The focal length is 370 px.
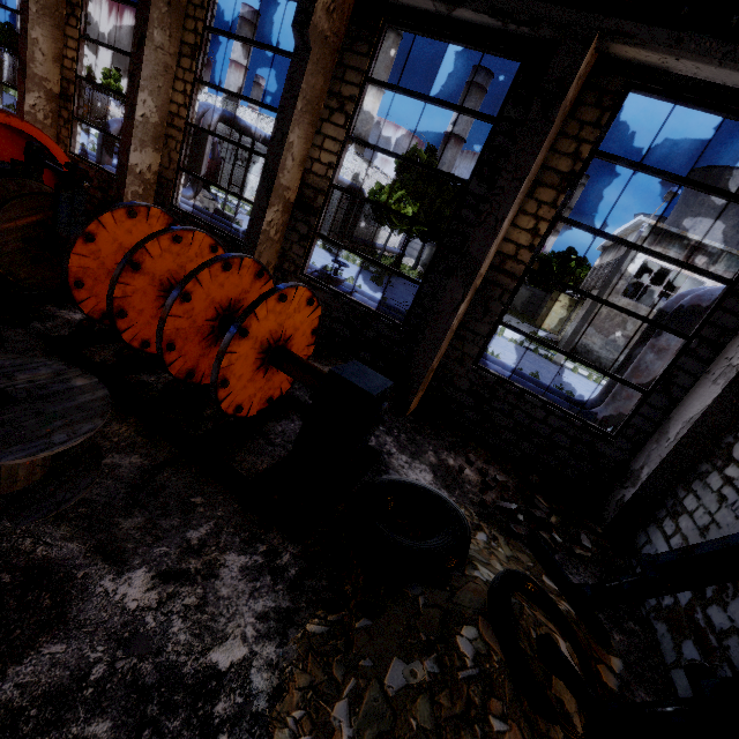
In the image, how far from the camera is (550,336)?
35.3m

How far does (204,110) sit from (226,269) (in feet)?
60.3

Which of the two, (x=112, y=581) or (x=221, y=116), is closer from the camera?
(x=112, y=581)

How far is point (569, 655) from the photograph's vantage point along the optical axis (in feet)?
10.9

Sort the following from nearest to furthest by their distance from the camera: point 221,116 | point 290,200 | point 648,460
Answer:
point 648,460
point 290,200
point 221,116

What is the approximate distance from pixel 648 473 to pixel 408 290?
22.5 metres

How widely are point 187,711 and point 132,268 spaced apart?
4415 millimetres

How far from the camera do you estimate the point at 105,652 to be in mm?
2504

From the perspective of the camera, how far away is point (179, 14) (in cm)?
858

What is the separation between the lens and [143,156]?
9430mm

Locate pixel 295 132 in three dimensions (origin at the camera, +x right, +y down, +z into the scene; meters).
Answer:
(-1.50, -4.78, 7.45)

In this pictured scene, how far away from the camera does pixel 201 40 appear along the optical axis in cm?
865

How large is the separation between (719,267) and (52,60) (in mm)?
32910

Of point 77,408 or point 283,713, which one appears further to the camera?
point 77,408

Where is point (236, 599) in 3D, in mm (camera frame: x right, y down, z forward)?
(-1135, 1960, 3145)

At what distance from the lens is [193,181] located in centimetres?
1823

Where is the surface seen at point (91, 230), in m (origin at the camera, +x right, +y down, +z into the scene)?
(-3.60, -1.80, 4.79)

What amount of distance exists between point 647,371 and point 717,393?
3.94 metres

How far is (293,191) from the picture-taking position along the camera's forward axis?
8.26 meters

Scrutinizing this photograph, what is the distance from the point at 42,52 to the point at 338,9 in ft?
30.5

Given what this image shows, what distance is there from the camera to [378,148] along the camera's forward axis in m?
7.48

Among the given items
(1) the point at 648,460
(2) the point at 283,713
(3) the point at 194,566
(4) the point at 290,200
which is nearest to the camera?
(2) the point at 283,713

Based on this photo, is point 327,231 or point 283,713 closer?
point 283,713
